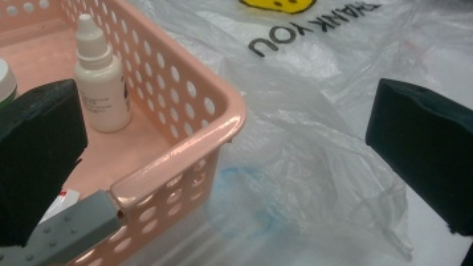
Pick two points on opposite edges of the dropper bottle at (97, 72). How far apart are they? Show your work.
Real span ≈ 3.0 cm
Edge pixels: (74, 78), (122, 66)
Span in the image = √((122 − 74)² + (78 − 66)²) = 49 px
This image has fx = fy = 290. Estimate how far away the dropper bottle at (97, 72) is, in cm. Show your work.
Distance from the camera = focal length × real span / span in the image = 290 × 3.0 / 49 = 17.8 cm
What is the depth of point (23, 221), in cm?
5.9
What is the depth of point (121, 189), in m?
0.093
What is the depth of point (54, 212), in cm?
16.6
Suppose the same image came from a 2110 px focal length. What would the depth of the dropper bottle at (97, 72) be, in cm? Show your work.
Distance from the camera = focal length × real span / span in the image = 2110 × 3.0 / 49 = 129.2 cm
